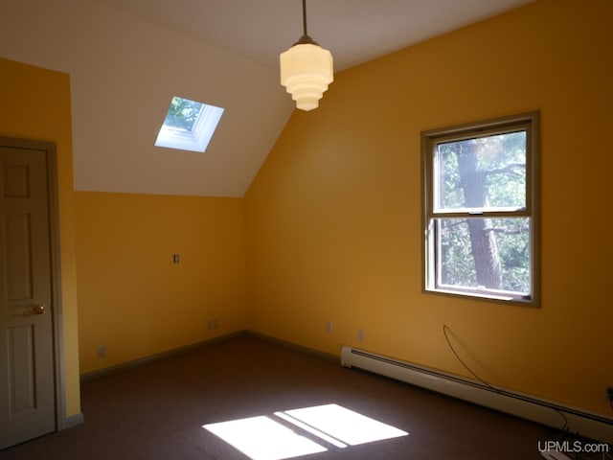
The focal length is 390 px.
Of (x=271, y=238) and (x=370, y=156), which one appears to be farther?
(x=271, y=238)

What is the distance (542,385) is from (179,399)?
118 inches

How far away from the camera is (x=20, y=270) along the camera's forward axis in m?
2.82

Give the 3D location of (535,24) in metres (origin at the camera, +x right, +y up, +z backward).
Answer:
(1.69, 1.51, -2.88)

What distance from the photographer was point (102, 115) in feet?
11.3

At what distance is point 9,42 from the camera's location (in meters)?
2.67

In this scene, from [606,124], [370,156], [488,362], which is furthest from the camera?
[370,156]

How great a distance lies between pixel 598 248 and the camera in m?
2.69

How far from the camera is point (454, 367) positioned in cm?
341

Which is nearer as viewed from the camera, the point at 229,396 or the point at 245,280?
the point at 229,396

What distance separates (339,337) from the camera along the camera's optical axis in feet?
14.1

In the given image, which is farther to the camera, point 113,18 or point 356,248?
point 356,248

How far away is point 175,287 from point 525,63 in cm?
413

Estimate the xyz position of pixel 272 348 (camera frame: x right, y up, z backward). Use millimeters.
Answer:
(-424, -1475, -4867)

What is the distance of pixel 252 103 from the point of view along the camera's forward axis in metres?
4.27

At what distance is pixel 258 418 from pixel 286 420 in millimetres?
236

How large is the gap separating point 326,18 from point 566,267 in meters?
2.59

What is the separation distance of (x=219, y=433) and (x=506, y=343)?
2.34 metres

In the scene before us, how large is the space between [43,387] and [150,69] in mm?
2659

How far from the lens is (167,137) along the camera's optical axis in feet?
13.9

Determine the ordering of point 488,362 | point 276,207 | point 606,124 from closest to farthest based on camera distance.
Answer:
1. point 606,124
2. point 488,362
3. point 276,207

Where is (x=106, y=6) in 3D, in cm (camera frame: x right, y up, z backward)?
(-143, 160, -279)

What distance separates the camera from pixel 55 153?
2961 millimetres
